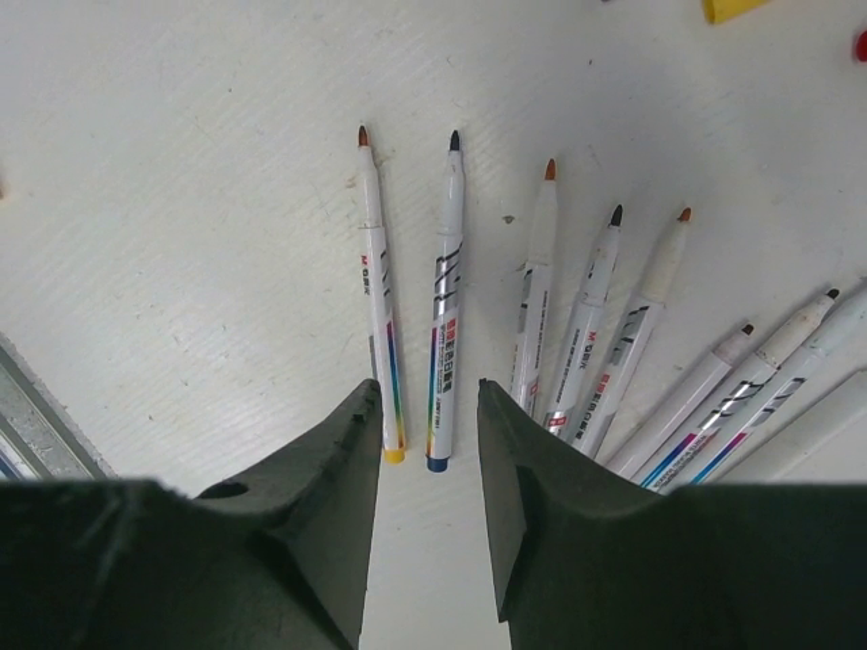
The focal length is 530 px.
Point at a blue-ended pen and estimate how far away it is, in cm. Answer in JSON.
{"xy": [445, 305], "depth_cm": 19.9}
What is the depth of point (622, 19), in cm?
16.9
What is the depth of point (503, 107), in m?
0.183
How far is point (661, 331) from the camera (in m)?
0.197
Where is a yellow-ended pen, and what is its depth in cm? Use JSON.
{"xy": [377, 298], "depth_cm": 20.2}
